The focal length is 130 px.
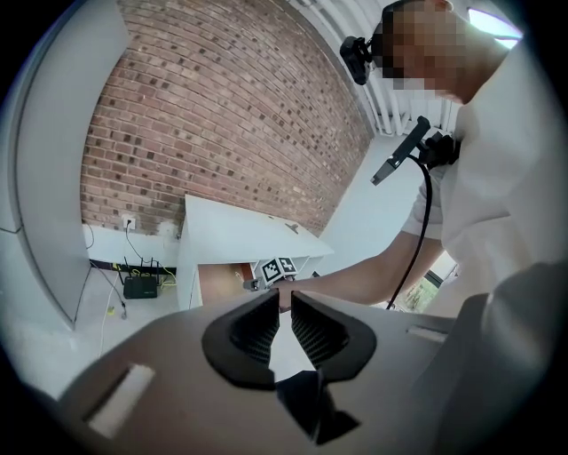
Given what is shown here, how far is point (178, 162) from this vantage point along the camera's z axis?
0.677 metres

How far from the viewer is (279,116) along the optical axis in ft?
2.894

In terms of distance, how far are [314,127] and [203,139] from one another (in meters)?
0.988

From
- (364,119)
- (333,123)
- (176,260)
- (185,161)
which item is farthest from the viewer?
(364,119)

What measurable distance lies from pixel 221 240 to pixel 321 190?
4.679 ft

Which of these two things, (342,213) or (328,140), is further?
(342,213)

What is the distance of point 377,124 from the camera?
145.3 cm

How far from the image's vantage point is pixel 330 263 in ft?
6.862

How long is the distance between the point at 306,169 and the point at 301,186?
18.7 centimetres

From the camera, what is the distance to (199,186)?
0.831 meters

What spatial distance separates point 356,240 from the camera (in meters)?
1.876

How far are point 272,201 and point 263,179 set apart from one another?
0.250 metres

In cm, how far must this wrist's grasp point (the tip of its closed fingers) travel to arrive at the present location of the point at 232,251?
49.7

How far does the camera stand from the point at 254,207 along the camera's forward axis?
3.944ft

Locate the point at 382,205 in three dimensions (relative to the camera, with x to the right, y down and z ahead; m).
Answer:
(1.426, -0.281, 1.674)

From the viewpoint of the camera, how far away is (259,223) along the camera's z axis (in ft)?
3.280

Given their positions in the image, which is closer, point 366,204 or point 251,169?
point 251,169

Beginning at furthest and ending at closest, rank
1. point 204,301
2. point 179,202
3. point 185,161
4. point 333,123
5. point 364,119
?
1. point 364,119
2. point 333,123
3. point 179,202
4. point 185,161
5. point 204,301

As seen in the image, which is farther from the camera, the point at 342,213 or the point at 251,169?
the point at 342,213

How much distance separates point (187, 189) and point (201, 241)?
1.814 feet

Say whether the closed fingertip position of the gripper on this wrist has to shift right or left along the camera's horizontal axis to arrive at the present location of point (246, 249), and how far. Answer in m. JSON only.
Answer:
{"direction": "left", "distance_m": 0.184}

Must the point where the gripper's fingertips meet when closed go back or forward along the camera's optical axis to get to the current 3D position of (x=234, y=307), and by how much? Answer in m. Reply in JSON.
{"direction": "back", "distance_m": 0.033}

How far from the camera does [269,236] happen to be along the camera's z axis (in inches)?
34.66

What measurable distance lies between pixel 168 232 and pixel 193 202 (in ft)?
1.258

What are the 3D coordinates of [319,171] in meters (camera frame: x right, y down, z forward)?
(0.422, -0.615, 1.461)

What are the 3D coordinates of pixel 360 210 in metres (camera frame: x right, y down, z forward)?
(1.183, -0.229, 1.879)

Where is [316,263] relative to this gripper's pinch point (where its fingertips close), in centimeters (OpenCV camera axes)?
(33.1, 34.1, 121.8)
